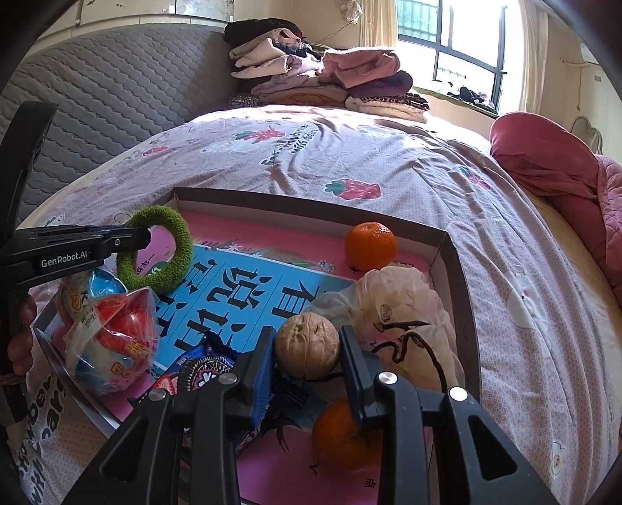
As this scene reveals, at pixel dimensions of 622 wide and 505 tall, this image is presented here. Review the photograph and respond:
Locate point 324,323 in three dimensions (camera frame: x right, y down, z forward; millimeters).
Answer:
(7, 24, 109)

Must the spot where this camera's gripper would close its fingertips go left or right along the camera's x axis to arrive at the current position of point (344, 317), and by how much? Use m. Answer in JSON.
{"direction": "right", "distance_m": 0.019}

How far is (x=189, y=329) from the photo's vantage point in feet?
0.466

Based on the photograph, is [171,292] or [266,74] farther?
[266,74]

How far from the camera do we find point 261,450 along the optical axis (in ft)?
0.305

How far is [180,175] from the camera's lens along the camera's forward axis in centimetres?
32.1

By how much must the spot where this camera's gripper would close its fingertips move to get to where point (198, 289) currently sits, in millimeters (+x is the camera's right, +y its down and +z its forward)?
(-85, -23, 39)

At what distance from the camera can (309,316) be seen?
0.111 metres

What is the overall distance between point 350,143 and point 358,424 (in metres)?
0.468

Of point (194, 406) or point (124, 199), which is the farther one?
point (124, 199)

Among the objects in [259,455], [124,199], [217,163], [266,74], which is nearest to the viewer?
[259,455]

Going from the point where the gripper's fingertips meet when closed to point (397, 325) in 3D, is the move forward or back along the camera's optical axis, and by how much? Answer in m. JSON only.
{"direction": "back", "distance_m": 0.023}

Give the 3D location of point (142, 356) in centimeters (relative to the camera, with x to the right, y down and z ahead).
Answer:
(-8.9, 4.5, 9.9)

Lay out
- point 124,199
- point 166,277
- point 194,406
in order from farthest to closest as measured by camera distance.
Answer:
point 124,199
point 166,277
point 194,406

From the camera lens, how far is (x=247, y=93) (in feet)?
3.188

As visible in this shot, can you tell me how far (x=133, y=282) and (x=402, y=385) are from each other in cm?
18.3

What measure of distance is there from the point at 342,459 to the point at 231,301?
124mm

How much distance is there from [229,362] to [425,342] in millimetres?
93

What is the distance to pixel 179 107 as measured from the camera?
0.712 metres

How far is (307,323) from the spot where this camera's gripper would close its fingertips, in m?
0.026

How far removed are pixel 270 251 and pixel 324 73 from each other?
1.173m

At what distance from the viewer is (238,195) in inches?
9.00

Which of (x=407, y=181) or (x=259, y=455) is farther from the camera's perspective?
(x=407, y=181)

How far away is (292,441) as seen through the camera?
0.097 metres

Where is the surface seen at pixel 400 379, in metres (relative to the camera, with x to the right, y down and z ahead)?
(0.032, 0.037, 0.072)

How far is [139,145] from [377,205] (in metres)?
0.722

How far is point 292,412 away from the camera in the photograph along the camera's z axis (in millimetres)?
110
